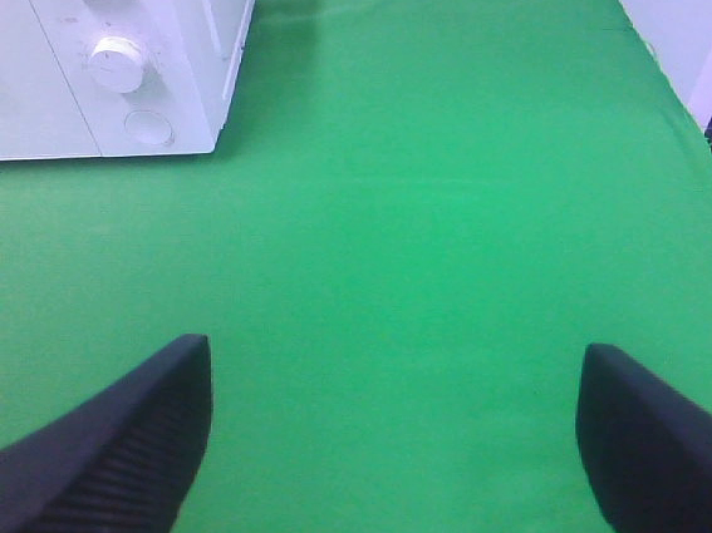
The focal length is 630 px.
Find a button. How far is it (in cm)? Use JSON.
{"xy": [148, 128], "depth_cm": 50.1}
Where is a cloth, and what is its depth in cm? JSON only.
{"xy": [427, 218], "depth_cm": 48.2}
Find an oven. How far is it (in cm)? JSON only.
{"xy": [188, 18], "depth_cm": 46.7}
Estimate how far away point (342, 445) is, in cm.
36.1
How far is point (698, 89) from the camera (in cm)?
56.3
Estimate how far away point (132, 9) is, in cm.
43.1
